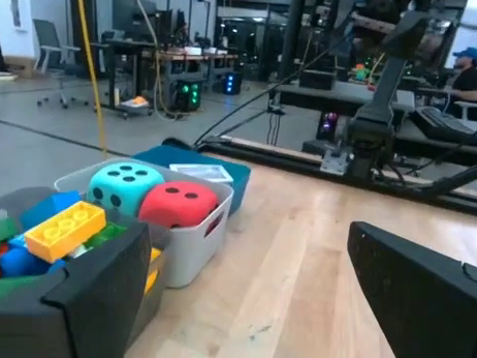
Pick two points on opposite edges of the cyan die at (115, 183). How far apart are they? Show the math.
True size ≈ 7.4 cm
Endpoints: (93, 176), (146, 193)
Size in pixels = √((146 - 93)² + (193 - 176)²) = 56 px
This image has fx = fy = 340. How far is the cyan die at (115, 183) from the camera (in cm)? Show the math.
Depth = focal length × true size / size in pixels = 340 × 7.4 / 56 = 44.9 cm
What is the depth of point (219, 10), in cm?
537.7
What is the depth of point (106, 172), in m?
0.439
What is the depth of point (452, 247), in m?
0.520
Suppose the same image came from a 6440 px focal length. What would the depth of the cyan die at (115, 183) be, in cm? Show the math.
Depth = focal length × true size / size in pixels = 6440 × 7.4 / 56 = 851.0 cm
